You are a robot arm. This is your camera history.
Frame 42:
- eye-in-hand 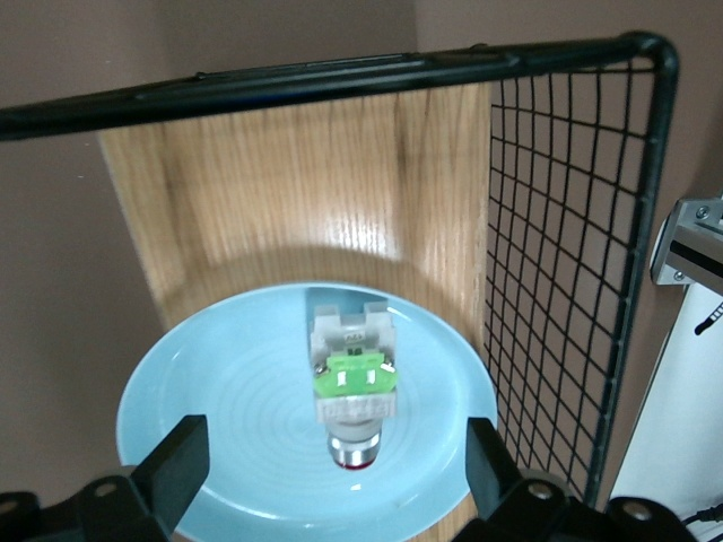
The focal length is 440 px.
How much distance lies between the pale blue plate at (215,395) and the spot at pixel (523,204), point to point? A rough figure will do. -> The direct distance between the pale blue plate at (215,395) and the spot at pixel (523,204) works out to 28 cm.
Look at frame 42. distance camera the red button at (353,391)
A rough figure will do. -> Measured from the camera, the red button at (353,391) is 19 cm away.
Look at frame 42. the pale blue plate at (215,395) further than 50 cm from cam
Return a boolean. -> false
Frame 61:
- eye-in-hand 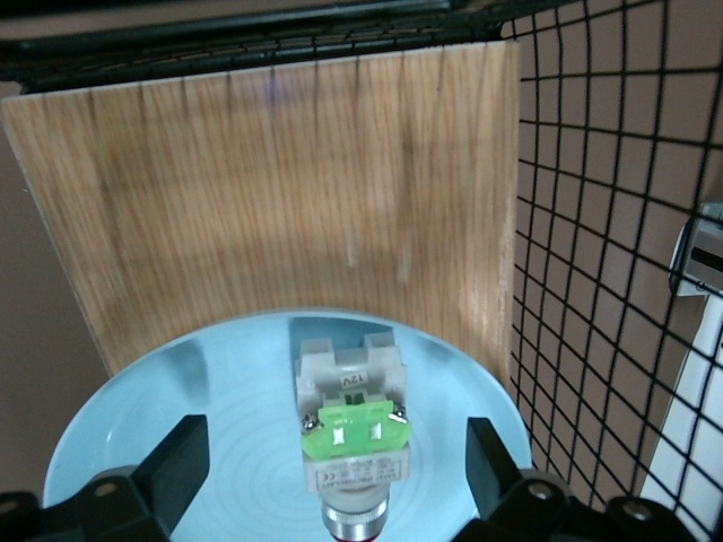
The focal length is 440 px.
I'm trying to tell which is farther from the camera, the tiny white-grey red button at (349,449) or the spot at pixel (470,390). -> Out of the tiny white-grey red button at (349,449) and the spot at pixel (470,390), the one further from the camera is the spot at pixel (470,390).
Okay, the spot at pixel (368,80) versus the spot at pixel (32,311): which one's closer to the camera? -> Of the spot at pixel (32,311) and the spot at pixel (368,80), the one nearer the lens is the spot at pixel (368,80).
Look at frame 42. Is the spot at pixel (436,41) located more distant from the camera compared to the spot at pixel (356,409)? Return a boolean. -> true
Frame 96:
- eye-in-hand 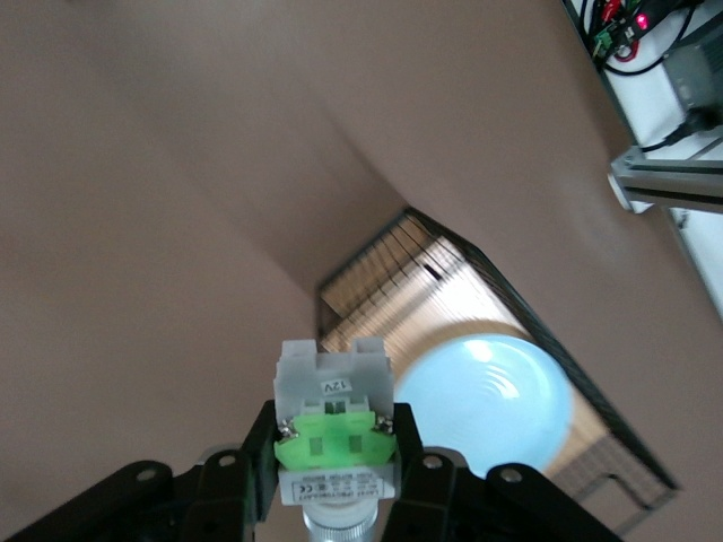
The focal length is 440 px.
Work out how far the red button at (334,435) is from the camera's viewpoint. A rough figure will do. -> From the viewpoint of this photo, the red button at (334,435) is 13 cm away.
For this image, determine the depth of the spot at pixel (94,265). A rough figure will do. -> The range from the camera to the spot at pixel (94,265) is 53 cm.
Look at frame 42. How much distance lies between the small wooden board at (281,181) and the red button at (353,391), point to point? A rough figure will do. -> In the real scene, the small wooden board at (281,181) and the red button at (353,391) are separated by 9 cm, point to point.
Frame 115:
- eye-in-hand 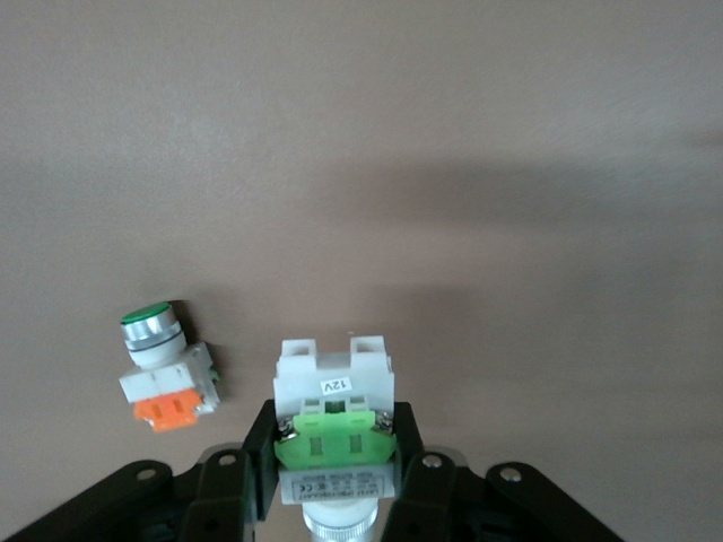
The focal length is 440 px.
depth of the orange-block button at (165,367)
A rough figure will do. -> Seen from the camera, the orange-block button at (165,367) lies at a depth of 22 cm.
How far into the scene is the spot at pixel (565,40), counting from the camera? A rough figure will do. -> Along the camera's viewing axis, the spot at pixel (565,40) is 21 cm out.
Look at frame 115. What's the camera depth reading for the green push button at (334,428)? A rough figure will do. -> The camera is separated from the green push button at (334,428) by 13 cm.
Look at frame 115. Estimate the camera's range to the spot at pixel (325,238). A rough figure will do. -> The spot at pixel (325,238) appears at a camera distance of 23 cm.
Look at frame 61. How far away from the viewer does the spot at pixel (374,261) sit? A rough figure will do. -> The spot at pixel (374,261) has a depth from the camera of 16 cm.
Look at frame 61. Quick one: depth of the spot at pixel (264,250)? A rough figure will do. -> The spot at pixel (264,250) is at a depth of 15 cm.
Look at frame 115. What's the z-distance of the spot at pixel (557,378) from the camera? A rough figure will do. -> The estimated depth of the spot at pixel (557,378) from the camera is 25 cm.
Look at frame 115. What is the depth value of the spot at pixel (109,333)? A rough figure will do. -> The depth of the spot at pixel (109,333) is 24 cm.
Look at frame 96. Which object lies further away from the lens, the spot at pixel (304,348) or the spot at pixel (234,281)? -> Ranking the spot at pixel (304,348) and the spot at pixel (234,281) by depth, the farther comes out as the spot at pixel (234,281).
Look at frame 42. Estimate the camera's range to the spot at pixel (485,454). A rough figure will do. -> The camera sees the spot at pixel (485,454) at a depth of 13 cm.
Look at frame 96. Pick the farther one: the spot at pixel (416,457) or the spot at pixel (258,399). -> Checking the spot at pixel (416,457) against the spot at pixel (258,399), the farther from the camera turns out to be the spot at pixel (258,399).
